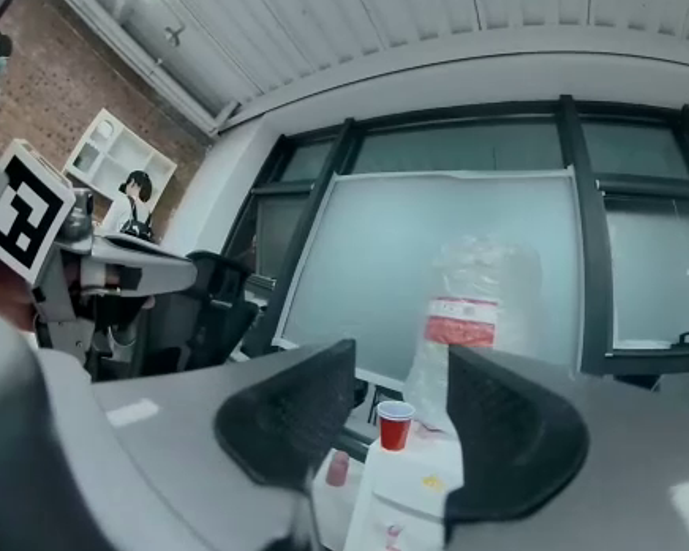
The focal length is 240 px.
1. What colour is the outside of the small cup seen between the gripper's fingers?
Red
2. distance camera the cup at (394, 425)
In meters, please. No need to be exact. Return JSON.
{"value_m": 0.42}
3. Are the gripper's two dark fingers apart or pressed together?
Apart
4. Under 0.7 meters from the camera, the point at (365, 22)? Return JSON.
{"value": false}
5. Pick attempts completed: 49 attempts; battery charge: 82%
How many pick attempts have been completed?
49 attempts
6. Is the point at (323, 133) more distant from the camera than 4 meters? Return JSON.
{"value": false}
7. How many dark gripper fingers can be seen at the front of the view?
There are two dark gripper fingers.
